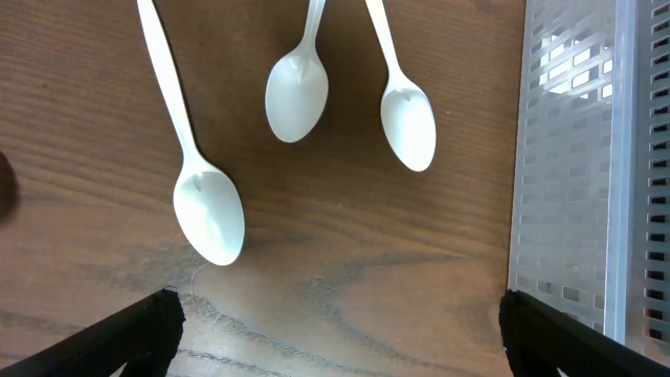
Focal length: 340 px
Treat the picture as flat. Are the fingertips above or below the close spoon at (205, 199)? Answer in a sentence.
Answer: The fingertips appear below the close spoon at (205, 199) in the picture.
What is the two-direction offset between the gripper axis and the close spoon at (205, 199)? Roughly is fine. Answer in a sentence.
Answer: Shift 8 centimetres left and 2 centimetres down.
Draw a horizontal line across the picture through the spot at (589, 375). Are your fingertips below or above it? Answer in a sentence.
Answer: In the picture, the fingertips are above the spot at (589, 375).
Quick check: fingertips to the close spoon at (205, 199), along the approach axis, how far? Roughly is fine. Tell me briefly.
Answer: 10 centimetres in the pointing direction.
